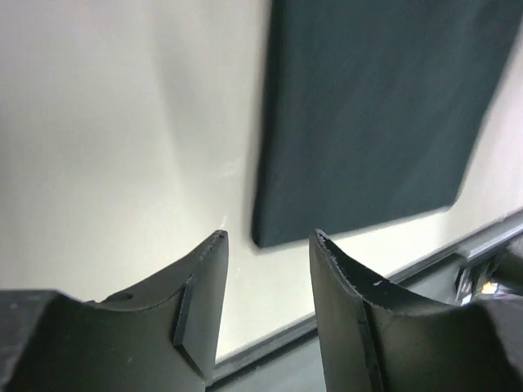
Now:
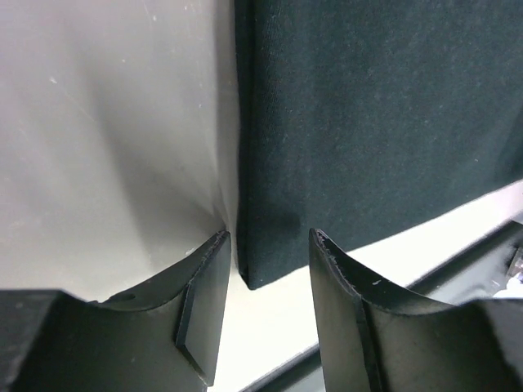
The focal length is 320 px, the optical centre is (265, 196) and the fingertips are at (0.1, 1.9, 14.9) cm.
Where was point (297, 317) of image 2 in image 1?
[296, 283]
